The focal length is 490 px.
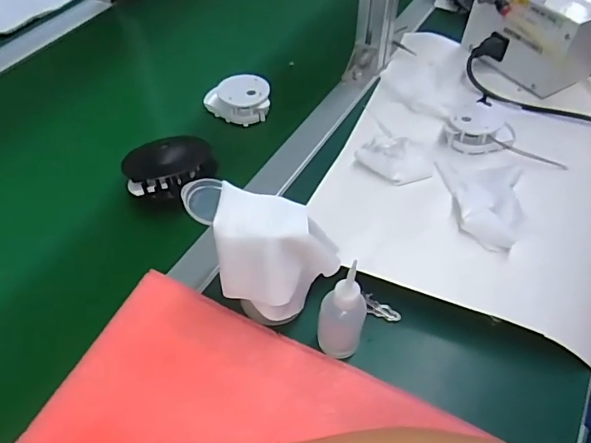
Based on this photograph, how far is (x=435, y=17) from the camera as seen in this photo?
0.826 meters

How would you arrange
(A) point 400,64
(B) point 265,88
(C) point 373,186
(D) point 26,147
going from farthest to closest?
1. (D) point 26,147
2. (A) point 400,64
3. (B) point 265,88
4. (C) point 373,186

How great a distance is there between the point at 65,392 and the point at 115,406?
0.039m

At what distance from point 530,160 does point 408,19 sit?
420mm

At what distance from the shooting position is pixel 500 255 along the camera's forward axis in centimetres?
45.2

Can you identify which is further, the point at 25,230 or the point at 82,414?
the point at 25,230

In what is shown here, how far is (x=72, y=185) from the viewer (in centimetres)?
84.3

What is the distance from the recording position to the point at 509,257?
0.451m

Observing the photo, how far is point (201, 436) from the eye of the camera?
0.372 metres

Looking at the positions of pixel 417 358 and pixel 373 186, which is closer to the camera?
pixel 417 358

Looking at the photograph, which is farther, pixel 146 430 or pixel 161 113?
pixel 161 113

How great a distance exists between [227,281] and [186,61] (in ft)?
2.256

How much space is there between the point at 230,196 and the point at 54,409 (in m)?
0.209

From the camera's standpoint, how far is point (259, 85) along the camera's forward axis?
0.621m

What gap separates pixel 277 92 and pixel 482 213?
67.2 centimetres

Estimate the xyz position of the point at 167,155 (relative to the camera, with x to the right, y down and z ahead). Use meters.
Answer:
(-0.134, -0.068, 0.530)

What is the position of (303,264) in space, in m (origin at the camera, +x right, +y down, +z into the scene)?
(0.007, 0.035, 0.384)

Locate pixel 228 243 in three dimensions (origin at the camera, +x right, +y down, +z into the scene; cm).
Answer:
(-4.9, 1.7, 36.0)

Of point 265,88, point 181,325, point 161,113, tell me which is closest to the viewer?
point 181,325

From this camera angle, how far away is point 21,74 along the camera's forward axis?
2.431ft

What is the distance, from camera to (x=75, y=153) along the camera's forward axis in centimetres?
83.0

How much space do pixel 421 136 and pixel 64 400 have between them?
0.469m

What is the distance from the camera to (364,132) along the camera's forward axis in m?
0.610
